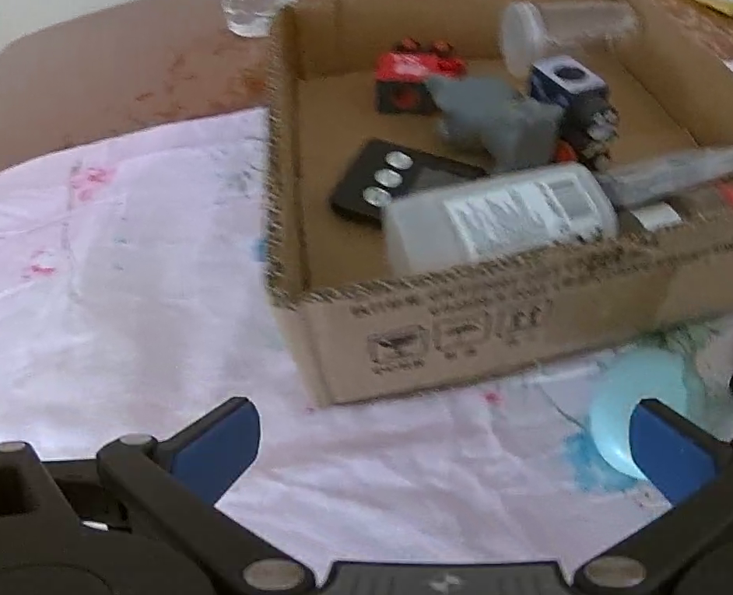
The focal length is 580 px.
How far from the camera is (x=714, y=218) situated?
186mm

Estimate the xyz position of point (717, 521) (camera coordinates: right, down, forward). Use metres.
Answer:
(0.046, 0.031, 0.064)

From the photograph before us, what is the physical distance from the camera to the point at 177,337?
271 mm

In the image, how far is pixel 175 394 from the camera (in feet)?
0.825

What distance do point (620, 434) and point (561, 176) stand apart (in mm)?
104

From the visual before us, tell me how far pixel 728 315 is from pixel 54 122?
493 mm

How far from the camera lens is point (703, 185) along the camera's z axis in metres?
0.234

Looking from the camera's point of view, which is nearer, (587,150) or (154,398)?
(154,398)

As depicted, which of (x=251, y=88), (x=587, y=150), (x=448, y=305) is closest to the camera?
(x=448, y=305)

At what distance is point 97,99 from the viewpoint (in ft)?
1.398

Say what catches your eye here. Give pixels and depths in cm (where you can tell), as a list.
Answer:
- pink floral tablecloth [63,305]: 28.8 cm
- grey plastic toy [495,122]: 27.2 cm
- clear lidded jar [565,33]
- white labelled bottle [503,219]: 20.0 cm

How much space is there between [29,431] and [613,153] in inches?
13.42

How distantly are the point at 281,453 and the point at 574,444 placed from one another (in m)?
0.121

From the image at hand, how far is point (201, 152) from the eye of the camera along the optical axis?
356 mm

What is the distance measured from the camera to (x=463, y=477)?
22.1 centimetres

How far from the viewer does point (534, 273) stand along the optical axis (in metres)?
0.189

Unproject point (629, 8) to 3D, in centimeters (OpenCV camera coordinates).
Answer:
(17.7, -20.0, 33.3)

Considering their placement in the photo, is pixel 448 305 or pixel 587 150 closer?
pixel 448 305
